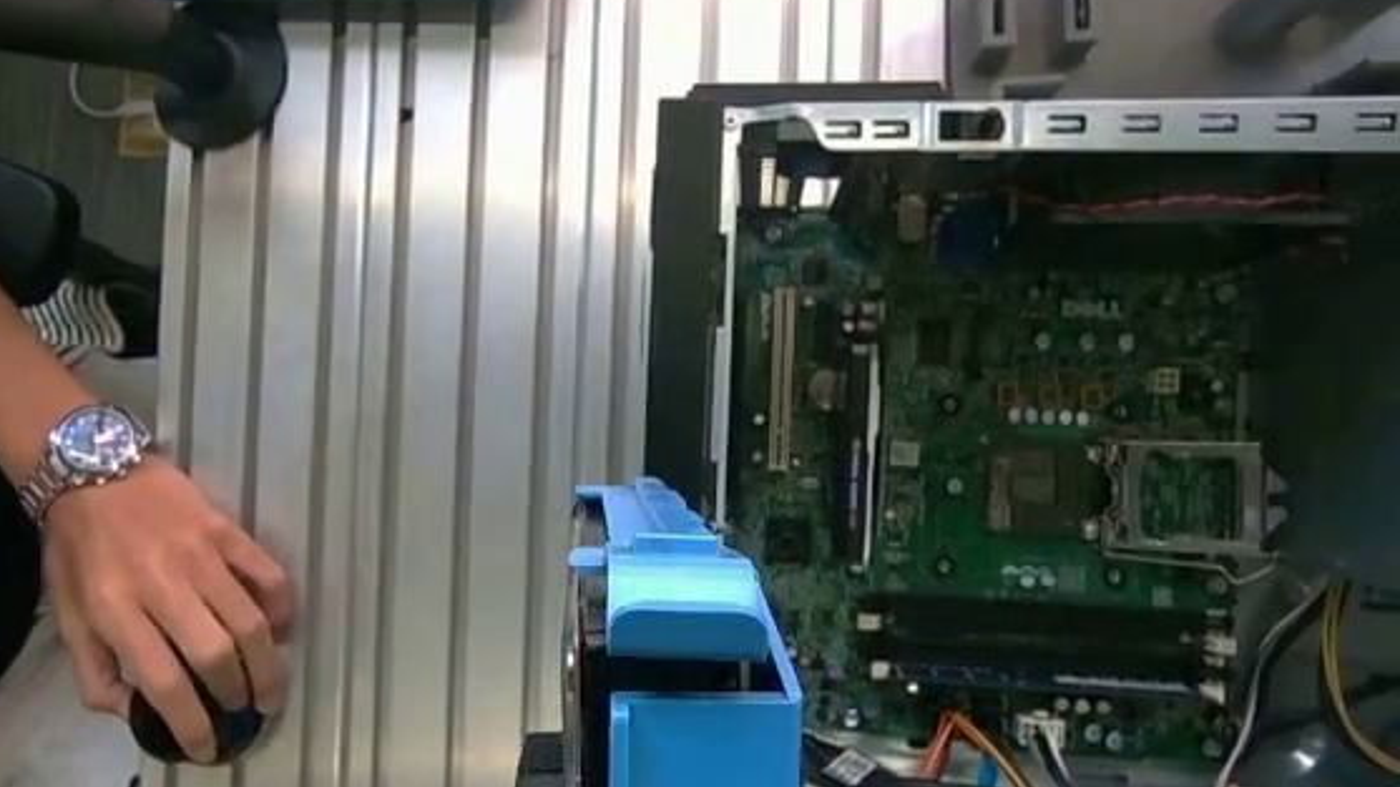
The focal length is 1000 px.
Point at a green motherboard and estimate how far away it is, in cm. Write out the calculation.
Location: (994, 471)
Endpoints: (988, 721), (1003, 269)
Size in the image = sqrt((1003 - 988)^2 + (721 - 269)^2) = 452 px
Actual size ≈ 20.5 cm
Distance = focal length * actual size / size in the image = 1000 * 20.5 / 452 = 45.4 cm
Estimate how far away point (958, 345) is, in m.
0.462
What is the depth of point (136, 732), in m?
0.489
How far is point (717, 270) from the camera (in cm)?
32.6
